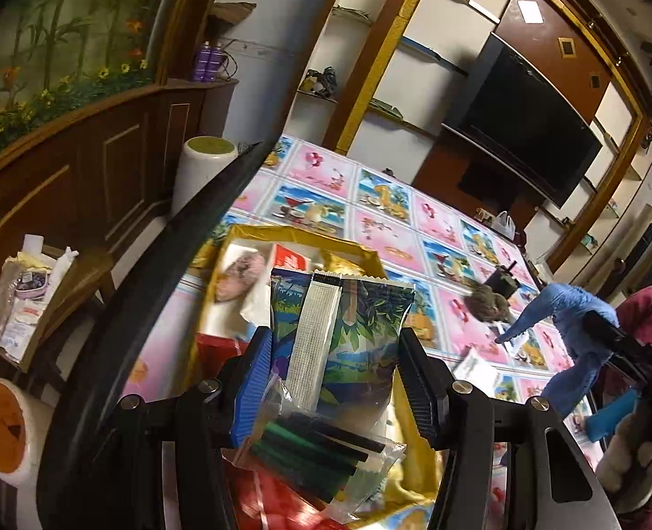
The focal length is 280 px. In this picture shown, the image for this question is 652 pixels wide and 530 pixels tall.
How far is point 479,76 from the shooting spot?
1.07m

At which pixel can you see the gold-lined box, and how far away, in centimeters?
(364, 257), 34.4 centimeters

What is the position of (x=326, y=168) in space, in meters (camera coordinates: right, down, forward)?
(-0.001, -0.200, 0.551)

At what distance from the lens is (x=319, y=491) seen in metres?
0.08

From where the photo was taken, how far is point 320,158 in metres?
0.56

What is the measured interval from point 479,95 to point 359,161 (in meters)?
0.83

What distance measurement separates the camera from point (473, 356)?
12.47 inches

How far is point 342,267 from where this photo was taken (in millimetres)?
311

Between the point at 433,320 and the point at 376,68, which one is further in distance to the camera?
the point at 376,68

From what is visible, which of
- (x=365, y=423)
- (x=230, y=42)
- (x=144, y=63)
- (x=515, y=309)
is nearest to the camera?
(x=365, y=423)

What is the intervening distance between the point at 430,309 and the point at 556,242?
2.42 meters

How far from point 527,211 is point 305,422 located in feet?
7.46

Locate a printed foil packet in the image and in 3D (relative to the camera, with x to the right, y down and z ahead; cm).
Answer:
(337,333), at (0.5, 2.9, 11.4)

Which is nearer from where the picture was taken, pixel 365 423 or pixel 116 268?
pixel 365 423

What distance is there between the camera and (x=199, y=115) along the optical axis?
44.33 inches

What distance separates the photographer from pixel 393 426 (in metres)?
0.20

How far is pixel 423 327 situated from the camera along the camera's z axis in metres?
0.34

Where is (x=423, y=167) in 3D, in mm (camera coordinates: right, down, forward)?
(605, -614, 1596)

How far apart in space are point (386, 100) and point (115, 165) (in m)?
1.40
